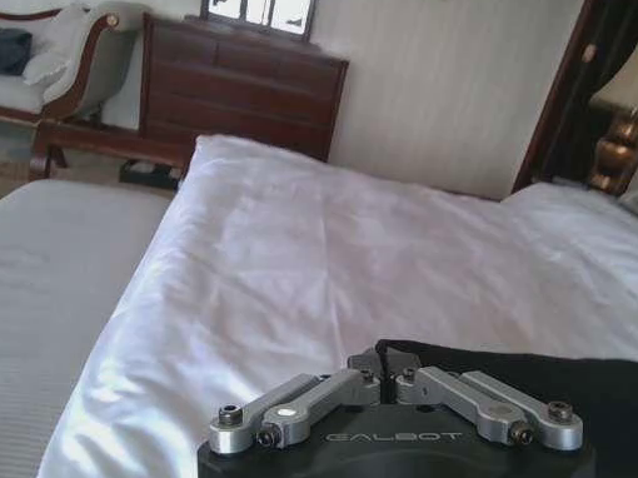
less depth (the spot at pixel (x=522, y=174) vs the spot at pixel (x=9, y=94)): The spot at pixel (x=9, y=94)
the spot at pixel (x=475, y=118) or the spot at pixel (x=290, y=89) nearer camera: The spot at pixel (x=290, y=89)
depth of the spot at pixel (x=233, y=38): 2.8 metres
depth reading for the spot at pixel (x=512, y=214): 1.7 metres
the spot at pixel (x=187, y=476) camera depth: 0.5 metres
